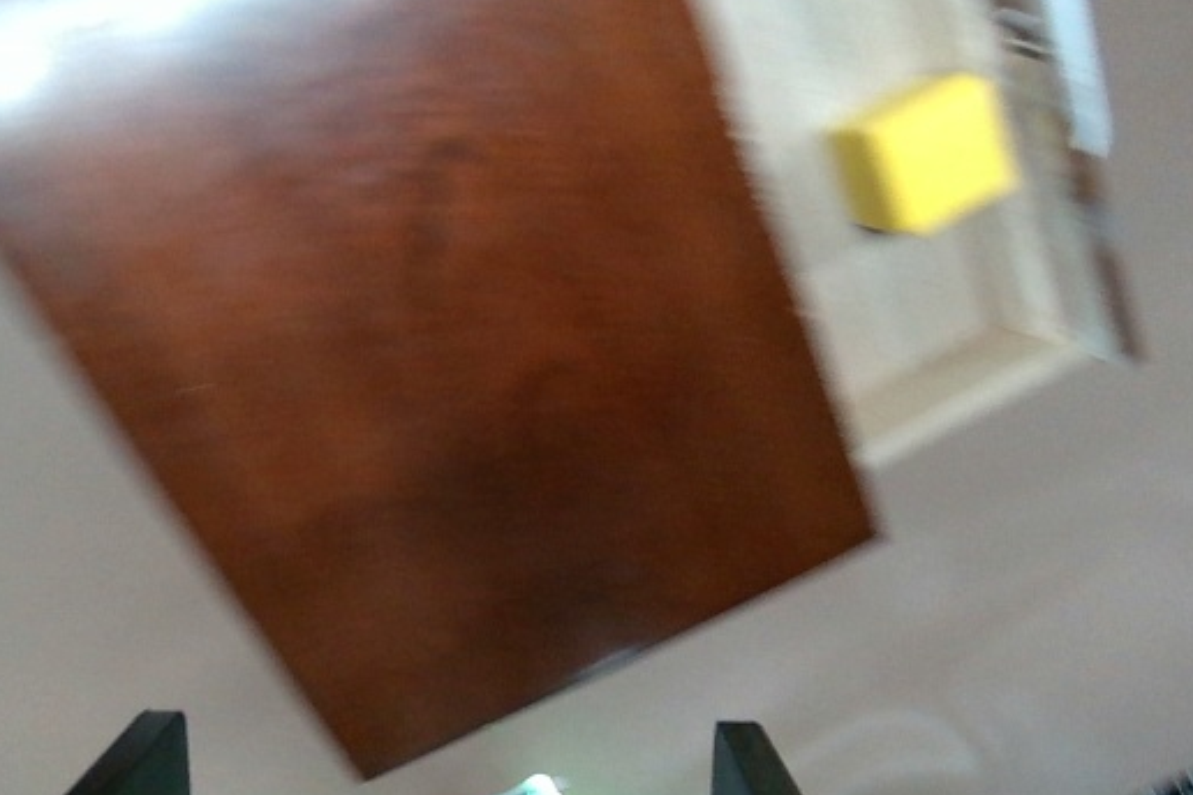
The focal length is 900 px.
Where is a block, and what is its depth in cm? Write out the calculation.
Location: (923, 153)
Edge pixels: (892, 92), (959, 216)
Size in pixels = √((959 - 892)² + (216 - 92)²) = 141 px
True size ≈ 6.7 cm
Distance = focal length × true size / size in pixels = 900 × 6.7 / 141 = 42.8 cm
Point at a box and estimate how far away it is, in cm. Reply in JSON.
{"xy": [375, 324], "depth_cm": 32.5}
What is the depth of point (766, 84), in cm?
41.4
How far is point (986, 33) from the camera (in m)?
0.40
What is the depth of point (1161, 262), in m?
0.57
